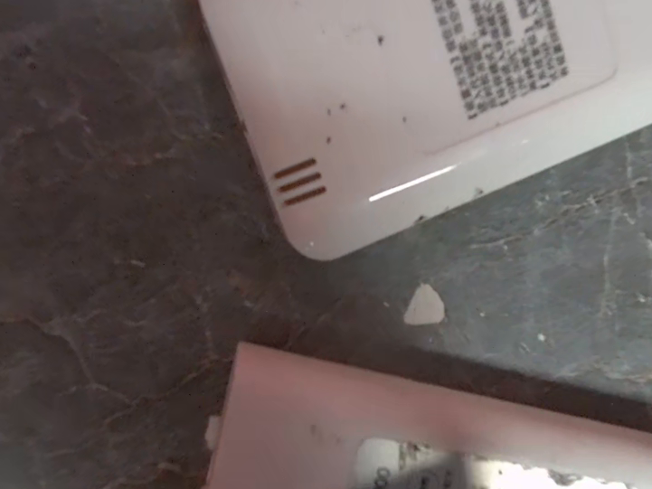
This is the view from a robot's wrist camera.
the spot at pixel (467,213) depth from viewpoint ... 13 cm.
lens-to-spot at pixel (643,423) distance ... 14 cm.
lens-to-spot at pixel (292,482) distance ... 11 cm.
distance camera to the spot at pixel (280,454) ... 11 cm.
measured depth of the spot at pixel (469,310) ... 13 cm.
